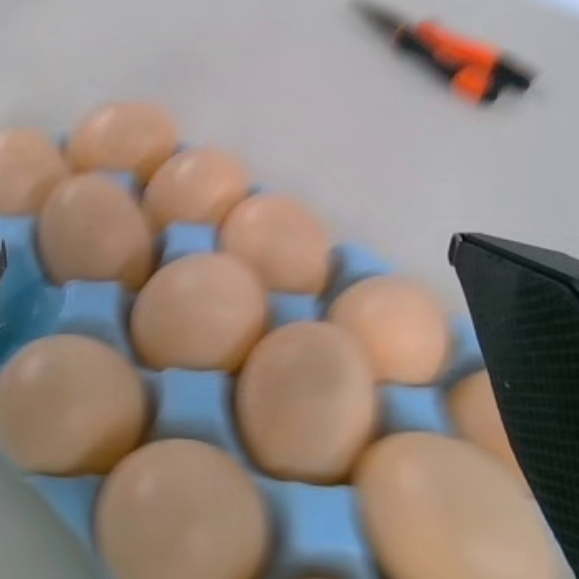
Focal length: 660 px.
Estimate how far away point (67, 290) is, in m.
0.210
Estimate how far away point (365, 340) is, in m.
0.201
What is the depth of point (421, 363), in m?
0.201
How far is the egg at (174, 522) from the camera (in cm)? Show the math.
Real span ≈ 4.2 cm
Edge pixels: (95, 522), (268, 522)
Span in pixels = 268 − 95 = 173 px
Distance from the camera = focal length × real span ÷ span in pixels = 660 × 4.2 ÷ 173 = 16.0 cm
